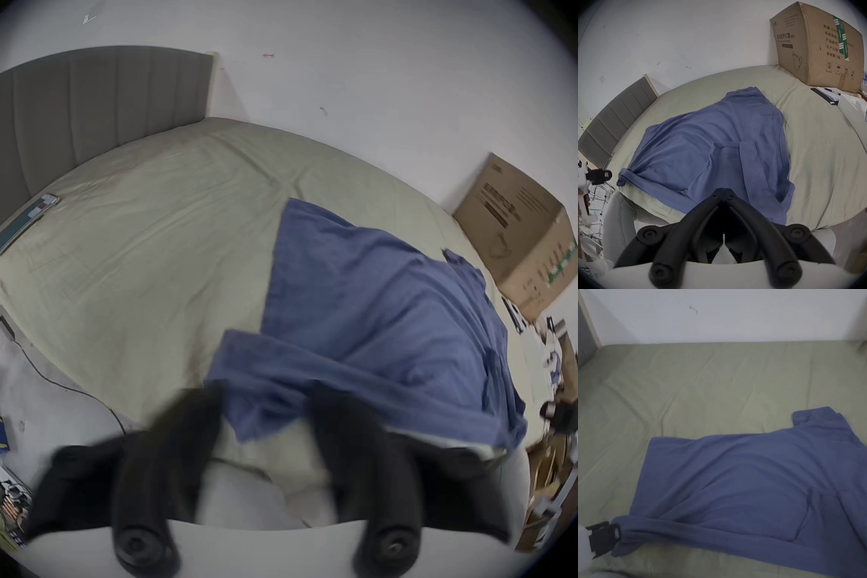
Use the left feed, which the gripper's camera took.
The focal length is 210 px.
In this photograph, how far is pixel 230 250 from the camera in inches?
10.32

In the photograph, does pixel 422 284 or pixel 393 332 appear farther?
pixel 422 284

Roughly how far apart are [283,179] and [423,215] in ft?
1.83

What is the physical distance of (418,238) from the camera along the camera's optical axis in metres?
0.50

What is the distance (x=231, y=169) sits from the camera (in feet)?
1.36

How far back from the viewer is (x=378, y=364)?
21.4 cm

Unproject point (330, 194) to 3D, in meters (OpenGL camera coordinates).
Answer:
(0.100, 0.221, -0.469)

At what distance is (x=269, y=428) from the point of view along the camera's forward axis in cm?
13.9

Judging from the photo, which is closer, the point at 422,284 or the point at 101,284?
the point at 101,284

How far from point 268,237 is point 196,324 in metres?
0.16

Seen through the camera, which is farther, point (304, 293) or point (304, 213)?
point (304, 213)

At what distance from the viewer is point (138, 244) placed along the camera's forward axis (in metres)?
0.22

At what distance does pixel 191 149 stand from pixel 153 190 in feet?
0.83

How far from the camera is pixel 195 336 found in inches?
7.16

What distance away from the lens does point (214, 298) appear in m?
0.21

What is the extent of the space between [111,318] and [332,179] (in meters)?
0.60

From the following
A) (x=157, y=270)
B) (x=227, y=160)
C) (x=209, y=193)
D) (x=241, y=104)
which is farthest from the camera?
(x=241, y=104)

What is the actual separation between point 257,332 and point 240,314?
26 millimetres

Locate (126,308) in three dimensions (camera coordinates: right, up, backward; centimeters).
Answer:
(-16.1, -2.0, -17.2)

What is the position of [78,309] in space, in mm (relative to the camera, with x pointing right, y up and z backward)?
(-217, -22, -148)

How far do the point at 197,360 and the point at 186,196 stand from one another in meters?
0.28

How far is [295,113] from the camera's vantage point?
2.738 ft

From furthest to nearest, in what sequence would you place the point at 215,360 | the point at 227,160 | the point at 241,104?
the point at 241,104 → the point at 227,160 → the point at 215,360
